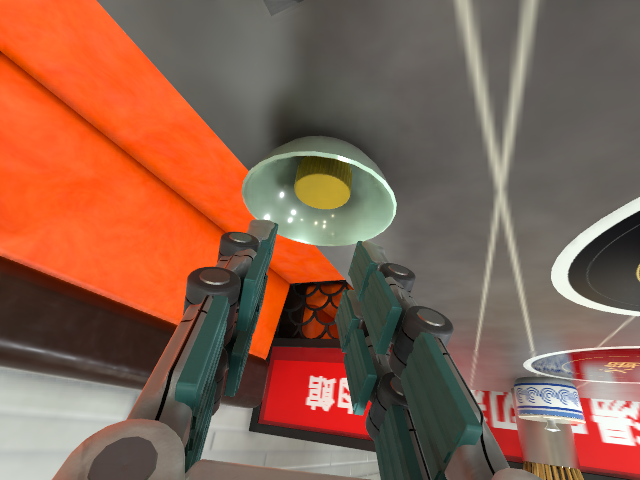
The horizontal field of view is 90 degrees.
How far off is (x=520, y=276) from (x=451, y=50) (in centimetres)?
22.4

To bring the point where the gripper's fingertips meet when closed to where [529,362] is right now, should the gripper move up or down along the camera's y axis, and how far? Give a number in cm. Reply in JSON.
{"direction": "down", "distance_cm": 17.9}

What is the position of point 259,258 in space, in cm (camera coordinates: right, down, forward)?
(-2.1, 0.7, 11.4)

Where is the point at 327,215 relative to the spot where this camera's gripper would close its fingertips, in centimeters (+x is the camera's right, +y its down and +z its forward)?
(1.0, -4.0, 6.4)

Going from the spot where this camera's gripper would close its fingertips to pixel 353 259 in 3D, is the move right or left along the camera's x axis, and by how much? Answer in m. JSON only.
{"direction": "right", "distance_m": 0.022}

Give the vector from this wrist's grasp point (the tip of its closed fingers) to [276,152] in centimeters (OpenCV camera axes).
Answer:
(-1.5, -6.5, 0.3)

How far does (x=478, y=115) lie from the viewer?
5.86 inches

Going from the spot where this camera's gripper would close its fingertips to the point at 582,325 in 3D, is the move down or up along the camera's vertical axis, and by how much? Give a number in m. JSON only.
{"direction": "down", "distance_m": 0.072}

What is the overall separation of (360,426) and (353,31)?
1.081m

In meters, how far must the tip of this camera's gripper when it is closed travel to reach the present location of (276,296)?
0.961

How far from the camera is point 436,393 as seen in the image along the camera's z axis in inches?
3.00

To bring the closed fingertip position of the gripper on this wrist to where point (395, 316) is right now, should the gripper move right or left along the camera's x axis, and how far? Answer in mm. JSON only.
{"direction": "right", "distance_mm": 30}

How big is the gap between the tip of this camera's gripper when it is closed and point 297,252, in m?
0.797

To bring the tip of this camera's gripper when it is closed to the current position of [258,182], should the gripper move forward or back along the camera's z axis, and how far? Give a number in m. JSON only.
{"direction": "forward", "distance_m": 0.032}

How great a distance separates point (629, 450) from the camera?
72.5cm

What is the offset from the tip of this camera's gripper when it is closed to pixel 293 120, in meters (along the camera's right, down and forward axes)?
(-0.008, -0.086, 0.018)

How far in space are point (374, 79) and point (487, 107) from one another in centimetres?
5.3

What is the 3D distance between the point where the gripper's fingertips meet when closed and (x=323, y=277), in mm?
936

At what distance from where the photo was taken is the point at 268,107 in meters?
0.159

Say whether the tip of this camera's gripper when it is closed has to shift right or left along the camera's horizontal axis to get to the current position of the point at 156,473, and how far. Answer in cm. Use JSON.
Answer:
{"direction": "left", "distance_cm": 1.6}
